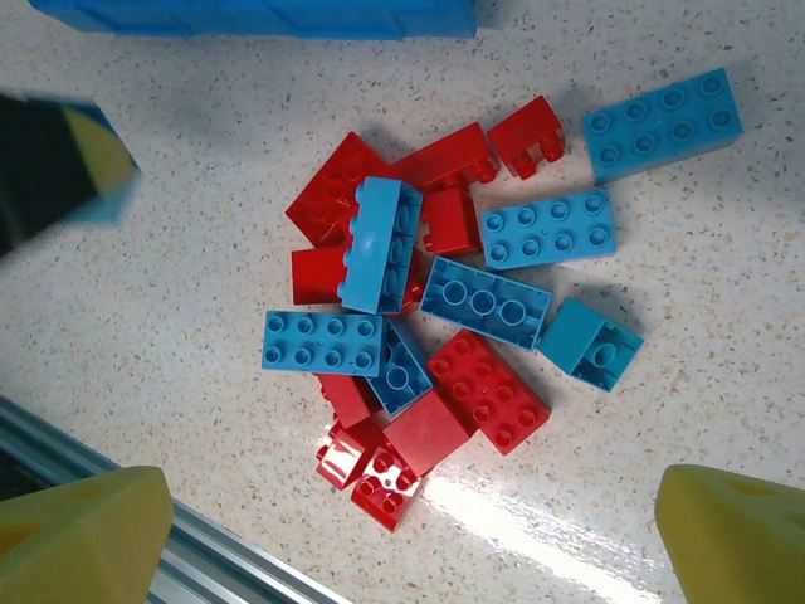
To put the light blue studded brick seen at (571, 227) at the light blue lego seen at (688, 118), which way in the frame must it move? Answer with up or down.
up

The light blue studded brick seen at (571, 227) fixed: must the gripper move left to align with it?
no

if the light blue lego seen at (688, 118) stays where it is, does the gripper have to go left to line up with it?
no

